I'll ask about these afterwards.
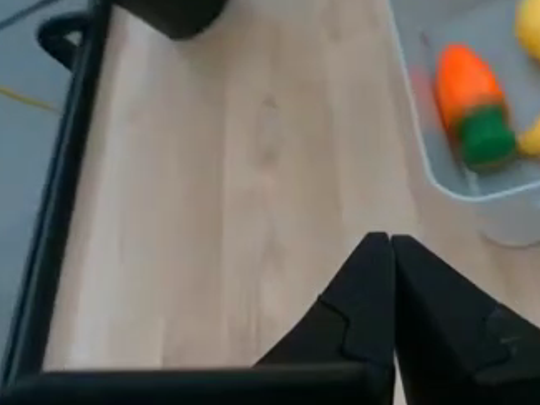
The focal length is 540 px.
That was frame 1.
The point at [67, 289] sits 45 cm from the camera.
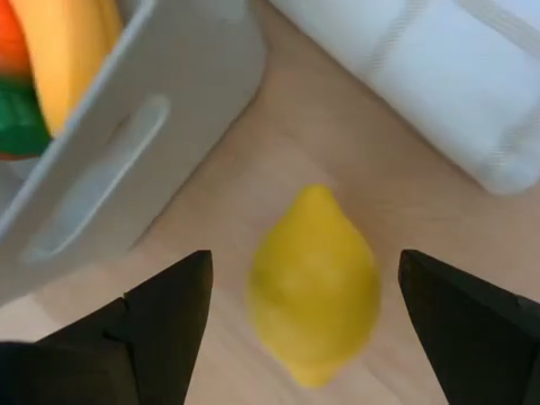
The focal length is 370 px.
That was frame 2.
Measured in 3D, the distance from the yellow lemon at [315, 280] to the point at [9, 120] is 13 cm.
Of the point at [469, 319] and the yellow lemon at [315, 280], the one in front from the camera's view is the point at [469, 319].
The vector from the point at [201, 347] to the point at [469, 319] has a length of 12 cm.
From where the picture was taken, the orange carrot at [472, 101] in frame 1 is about 28 cm away.
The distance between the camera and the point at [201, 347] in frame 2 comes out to 16 cm.
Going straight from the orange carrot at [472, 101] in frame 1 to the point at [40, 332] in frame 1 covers 36 cm.
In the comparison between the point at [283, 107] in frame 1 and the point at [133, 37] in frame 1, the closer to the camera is the point at [283, 107] in frame 1.
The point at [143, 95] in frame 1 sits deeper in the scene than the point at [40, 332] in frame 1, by 8 cm.
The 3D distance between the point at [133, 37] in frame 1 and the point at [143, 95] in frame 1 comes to 9 cm.
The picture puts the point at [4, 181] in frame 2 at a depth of 17 cm.
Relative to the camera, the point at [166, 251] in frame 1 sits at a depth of 41 cm.
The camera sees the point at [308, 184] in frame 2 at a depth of 14 cm.
